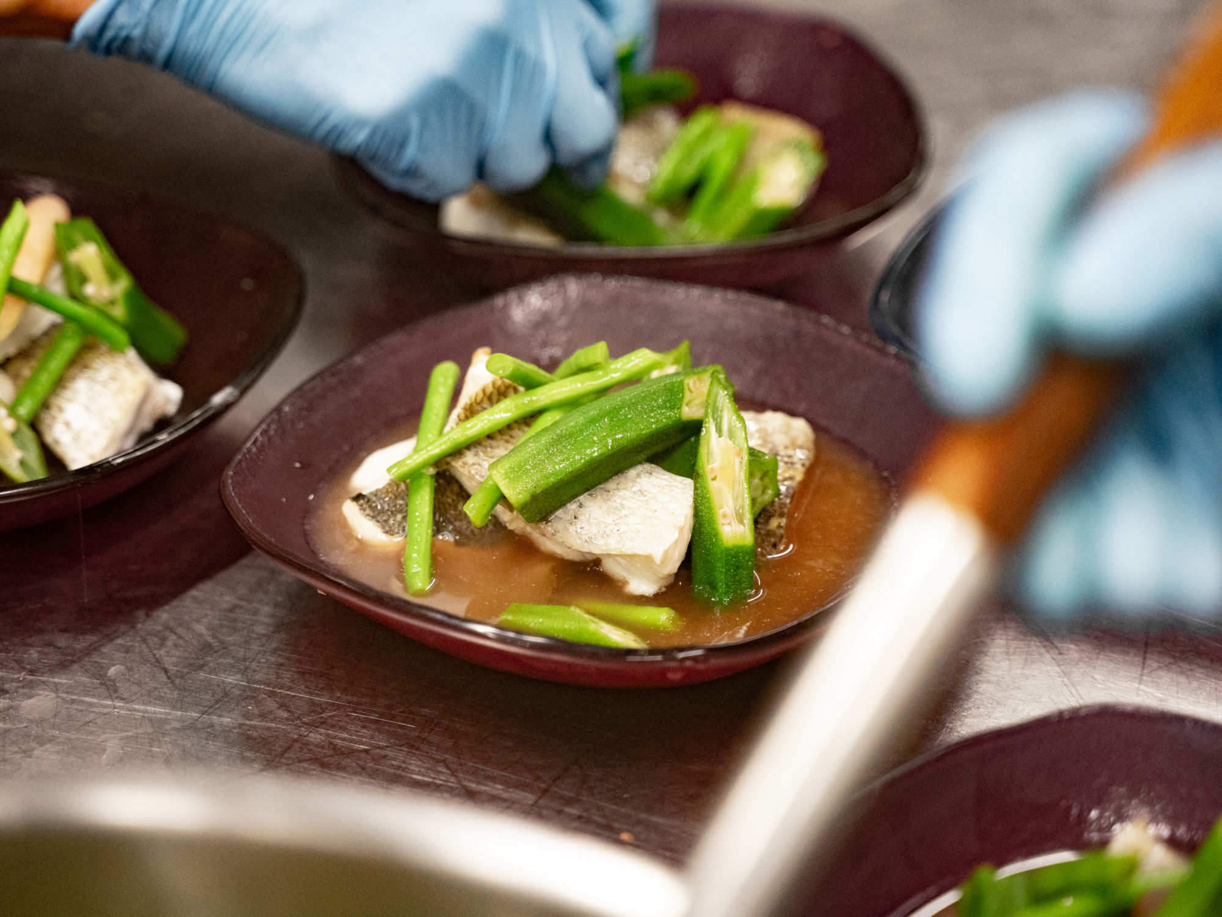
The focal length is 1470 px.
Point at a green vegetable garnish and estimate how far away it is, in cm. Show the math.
Position in the image: (535, 405)
Edges: (386, 471), (684, 343)
Apparent size = sqrt((684 - 386)**2 + (471 - 343)**2) = 324 px
Real size ~ 9.1 cm
Depth = focal length * real size / apparent size = 1470 * 9.1 / 324 = 41.3 cm
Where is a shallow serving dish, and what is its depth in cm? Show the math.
Position in the image: (545, 334)
Edges: (227, 500), (907, 378)
Apparent size = sqrt((907 - 227)**2 + (500 - 378)**2) = 691 px
Real size ~ 21.1 cm
Depth = focal length * real size / apparent size = 1470 * 21.1 / 691 = 44.9 cm
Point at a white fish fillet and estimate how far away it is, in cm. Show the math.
Position in the image: (584, 523)
Edges: (398, 442), (684, 552)
Apparent size = sqrt((684 - 398)**2 + (552 - 442)**2) = 306 px
Real size ~ 8.3 cm
Depth = focal length * real size / apparent size = 1470 * 8.3 / 306 = 39.9 cm
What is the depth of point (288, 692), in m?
0.390
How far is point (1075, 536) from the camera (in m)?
0.327
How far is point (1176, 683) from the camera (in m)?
0.386
